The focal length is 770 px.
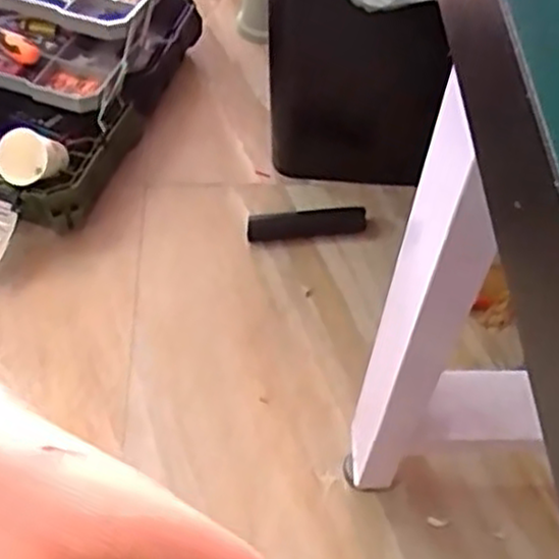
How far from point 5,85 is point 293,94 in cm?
41.6

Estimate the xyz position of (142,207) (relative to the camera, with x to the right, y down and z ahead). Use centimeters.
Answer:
(-20.1, -10.7, 113.7)

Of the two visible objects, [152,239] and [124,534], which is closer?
[124,534]

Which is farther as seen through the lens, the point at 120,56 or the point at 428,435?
the point at 120,56

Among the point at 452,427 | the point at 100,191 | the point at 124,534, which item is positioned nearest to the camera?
the point at 124,534

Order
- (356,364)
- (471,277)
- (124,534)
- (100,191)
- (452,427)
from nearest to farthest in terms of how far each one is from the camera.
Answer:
(124,534) → (471,277) → (452,427) → (356,364) → (100,191)

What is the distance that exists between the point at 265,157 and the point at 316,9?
402 mm

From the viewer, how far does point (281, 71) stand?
1.033 meters

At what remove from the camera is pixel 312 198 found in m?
1.166

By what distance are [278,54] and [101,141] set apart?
0.929ft

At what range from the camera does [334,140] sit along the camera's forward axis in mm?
1111

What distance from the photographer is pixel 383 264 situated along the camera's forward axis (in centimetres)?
112.2

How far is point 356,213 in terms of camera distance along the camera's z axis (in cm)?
114.5

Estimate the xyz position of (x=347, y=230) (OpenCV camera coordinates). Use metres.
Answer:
(0.102, -0.073, 1.147)

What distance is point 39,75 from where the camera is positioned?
1110mm

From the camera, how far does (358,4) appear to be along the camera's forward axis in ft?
2.531

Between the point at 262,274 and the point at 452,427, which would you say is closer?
the point at 452,427

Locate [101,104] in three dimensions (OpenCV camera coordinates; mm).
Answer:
(-247, -244, 1071)

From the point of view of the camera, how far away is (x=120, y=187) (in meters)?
1.137

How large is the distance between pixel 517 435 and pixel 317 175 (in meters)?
0.563

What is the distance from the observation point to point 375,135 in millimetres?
1048

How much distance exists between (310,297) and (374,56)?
368mm

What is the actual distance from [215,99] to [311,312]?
417 mm
